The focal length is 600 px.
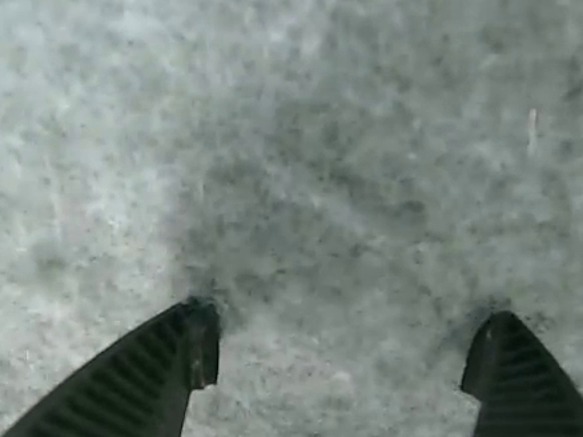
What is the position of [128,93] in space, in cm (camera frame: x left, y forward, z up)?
(2.8, 10.2, 2.1)

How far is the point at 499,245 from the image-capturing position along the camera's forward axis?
4.53 inches

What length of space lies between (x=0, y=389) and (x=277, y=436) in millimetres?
60

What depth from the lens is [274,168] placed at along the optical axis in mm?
108

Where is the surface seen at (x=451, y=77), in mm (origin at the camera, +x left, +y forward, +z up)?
(-27, 102, 24)

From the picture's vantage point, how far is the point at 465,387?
0.121 m

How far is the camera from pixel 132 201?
0.109 m

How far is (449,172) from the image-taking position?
0.358 ft

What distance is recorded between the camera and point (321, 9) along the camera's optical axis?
0.098 metres

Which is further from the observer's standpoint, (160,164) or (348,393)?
(348,393)

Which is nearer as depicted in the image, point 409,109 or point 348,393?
point 409,109

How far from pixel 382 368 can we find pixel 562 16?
7.3cm

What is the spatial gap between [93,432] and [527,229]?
0.271ft

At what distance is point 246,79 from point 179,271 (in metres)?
0.039

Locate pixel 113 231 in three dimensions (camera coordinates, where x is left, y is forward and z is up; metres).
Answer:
(0.033, 0.112, -0.002)

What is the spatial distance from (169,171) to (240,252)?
20 millimetres

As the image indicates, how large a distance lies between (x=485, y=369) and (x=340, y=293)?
0.095ft

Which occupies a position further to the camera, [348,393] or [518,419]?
[348,393]

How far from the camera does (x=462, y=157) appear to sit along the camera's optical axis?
0.108 m

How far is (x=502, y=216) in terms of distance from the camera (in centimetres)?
11.3

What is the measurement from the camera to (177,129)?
104mm
